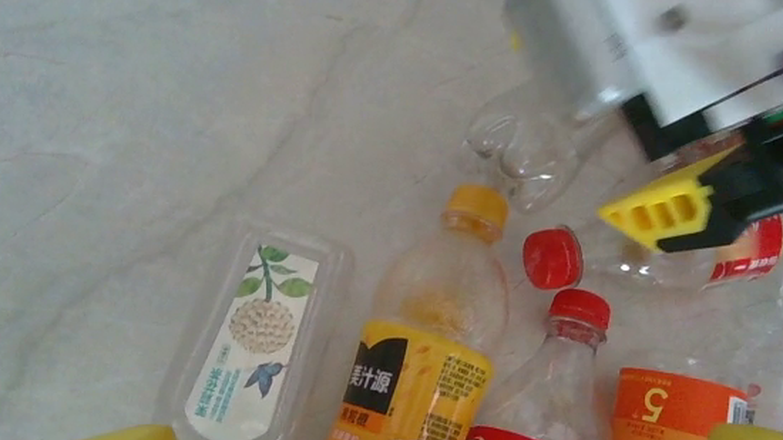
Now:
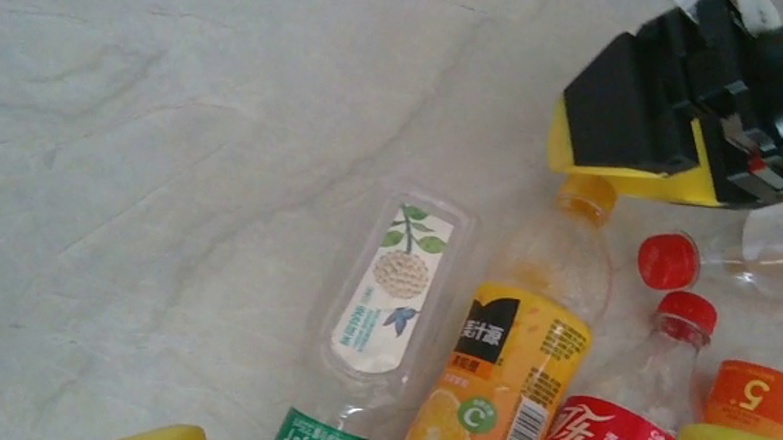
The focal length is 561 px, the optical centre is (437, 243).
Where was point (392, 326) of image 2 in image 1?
[255, 387]
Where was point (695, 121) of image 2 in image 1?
moved
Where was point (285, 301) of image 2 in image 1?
[151, 365]
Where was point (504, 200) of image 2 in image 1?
[391, 222]
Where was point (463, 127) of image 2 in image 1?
[339, 148]
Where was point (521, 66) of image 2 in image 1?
[398, 76]
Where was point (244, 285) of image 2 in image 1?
[101, 353]
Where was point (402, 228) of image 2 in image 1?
[259, 273]
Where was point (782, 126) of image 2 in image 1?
moved
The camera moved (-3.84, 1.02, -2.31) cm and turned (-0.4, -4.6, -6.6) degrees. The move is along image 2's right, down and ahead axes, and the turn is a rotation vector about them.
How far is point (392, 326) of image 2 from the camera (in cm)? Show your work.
Match in image 1: (255, 387)
Lens distortion: small
Without the rotation = (255, 387) rotated by (0.4, 4.6, 6.6) degrees = (289, 361)
Parallax in x = 289 − 392 = -103 px
Pixels from centre = 289 − 437 = -148 px
Depth = (focal length × move right − pixels from centre × move ahead) / parallax = (561 × (-3.84) − (-148) × (-2.31)) / (-103) = (-2154.24 − 341.88) / (-103) = -2496.12 / (-103) = 24.2 cm
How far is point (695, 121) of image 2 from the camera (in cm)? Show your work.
Match in image 1: it moved, so can't triangulate
Estimated depth ≈ 23.4 cm
